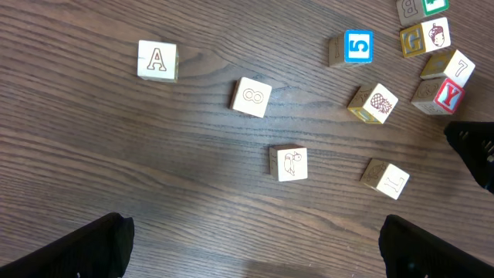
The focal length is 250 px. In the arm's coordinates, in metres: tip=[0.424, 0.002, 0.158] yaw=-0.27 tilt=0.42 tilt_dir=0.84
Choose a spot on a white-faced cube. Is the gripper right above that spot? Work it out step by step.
White-faced cube: at (158, 53)
Where the gripper would land: (215, 160)
Offset right in the image ~ -0.049 m
Offset up in the image ~ 0.096 m
Image right, in the arm's axes = (cos(yaw), sin(yaw)) = (cos(-0.27), sin(-0.27)) = (0.964, -0.267)
Image up, in the arm's axes = (-sin(yaw), cos(yaw)) = (0.267, 0.964)
Move = offset right * image right + offset up * image up = -0.049 * (0.964, -0.267) + 0.096 * (0.267, 0.964) = (-0.022, 0.106) m
Target = tip + move = (0.424, 0.002) + (-0.022, 0.106) = (0.402, 0.108) m
Length of the move = sqrt((-0.022)**2 + 0.106**2) = 0.108 m
Lined up (within 0.02 m)? 0.108 >= 0.02, so no
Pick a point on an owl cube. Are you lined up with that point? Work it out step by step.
Owl cube: at (419, 45)
Where the gripper would land: (215, 160)
Offset right in the image ~ 0.210 m
Offset up in the image ~ 0.121 m
Image right, in the arm's axes = (cos(yaw), sin(yaw)) = (cos(-0.27), sin(-0.27)) = (0.964, -0.267)
Image up, in the arm's axes = (-sin(yaw), cos(yaw)) = (0.267, 0.964)
Move = offset right * image right + offset up * image up = 0.210 * (0.964, -0.267) + 0.121 * (0.267, 0.964) = (0.235, 0.061) m
Target = tip + move = (0.424, 0.002) + (0.235, 0.061) = (0.659, 0.063) m
Length of the move = sqrt(0.235**2 + 0.061**2) = 0.243 m
Lined up (within 0.02 m)? 0.243 >= 0.02, so no
